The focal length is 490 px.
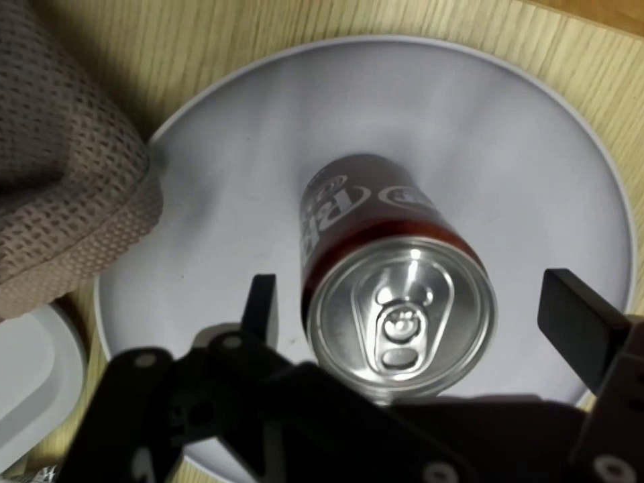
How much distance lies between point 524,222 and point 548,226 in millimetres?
12

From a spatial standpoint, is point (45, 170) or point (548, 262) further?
point (548, 262)

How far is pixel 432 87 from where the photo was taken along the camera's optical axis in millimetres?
211

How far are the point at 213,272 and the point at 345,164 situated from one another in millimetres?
88

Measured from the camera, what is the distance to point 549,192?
233 millimetres

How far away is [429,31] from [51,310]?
214 millimetres

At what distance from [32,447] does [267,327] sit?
249 mm

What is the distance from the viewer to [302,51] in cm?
19.4

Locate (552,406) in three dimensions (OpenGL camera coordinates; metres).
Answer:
(0.043, -0.031, -0.092)

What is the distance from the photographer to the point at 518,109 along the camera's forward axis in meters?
0.214

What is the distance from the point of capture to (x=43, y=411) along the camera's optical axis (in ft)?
0.847

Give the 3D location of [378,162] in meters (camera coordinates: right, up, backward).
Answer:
(0.024, 0.034, -0.208)

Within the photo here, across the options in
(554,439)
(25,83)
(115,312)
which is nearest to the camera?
(554,439)

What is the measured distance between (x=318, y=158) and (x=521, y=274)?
0.396 feet

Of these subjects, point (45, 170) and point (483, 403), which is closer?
point (483, 403)

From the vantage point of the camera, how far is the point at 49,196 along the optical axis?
0.602ft

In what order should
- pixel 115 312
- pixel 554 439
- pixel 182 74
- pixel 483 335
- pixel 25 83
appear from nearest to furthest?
pixel 554 439, pixel 483 335, pixel 25 83, pixel 182 74, pixel 115 312

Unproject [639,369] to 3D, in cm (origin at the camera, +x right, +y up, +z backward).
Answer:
(6.0, -2.4, -9.3)

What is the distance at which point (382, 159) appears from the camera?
21.8cm

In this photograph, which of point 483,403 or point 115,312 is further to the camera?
point 115,312

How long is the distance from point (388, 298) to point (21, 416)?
0.238 m

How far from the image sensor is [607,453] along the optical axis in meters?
0.073

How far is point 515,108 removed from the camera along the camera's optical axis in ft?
0.703
